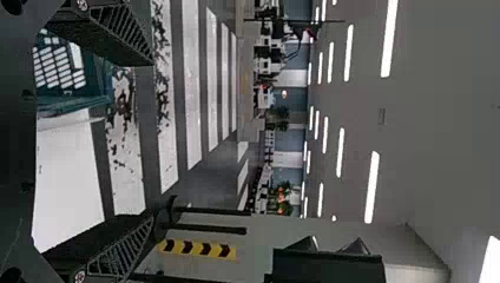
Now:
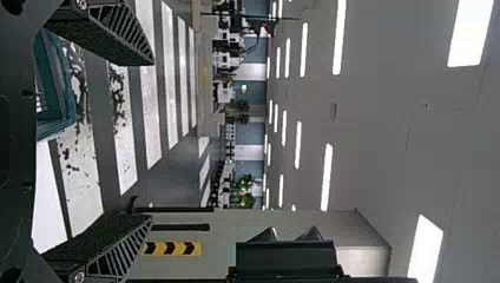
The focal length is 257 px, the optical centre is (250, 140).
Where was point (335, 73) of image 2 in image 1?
[384, 76]
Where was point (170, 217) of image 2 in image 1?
[207, 218]
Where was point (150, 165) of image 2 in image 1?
[190, 166]
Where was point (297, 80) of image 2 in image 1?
[341, 85]
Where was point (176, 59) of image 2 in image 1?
[218, 64]
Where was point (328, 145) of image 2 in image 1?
[374, 153]
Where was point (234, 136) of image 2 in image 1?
[273, 142]
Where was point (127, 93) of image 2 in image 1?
[172, 95]
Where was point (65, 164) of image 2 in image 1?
[112, 159]
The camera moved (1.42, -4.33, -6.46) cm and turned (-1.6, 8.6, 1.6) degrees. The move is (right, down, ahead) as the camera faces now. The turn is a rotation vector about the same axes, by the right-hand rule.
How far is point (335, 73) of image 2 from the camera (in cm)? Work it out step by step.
Match in image 1: (384, 76)
Lens distortion: small
With the camera's turn undone = (384, 76) rotated by (1.6, -8.6, -1.6) degrees = (337, 70)
Parallax in y = 70 - 73 = -3 px, too small to triangulate
Depth ≈ 407.1 cm
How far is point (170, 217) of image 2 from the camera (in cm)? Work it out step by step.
Match in image 1: (207, 218)
Lens distortion: small
With the camera's turn undone = (207, 218) rotated by (1.6, -8.6, -1.6) degrees = (169, 215)
Parallax in y = 215 - 217 = -2 px, too small to triangulate
Depth ≈ 320.2 cm
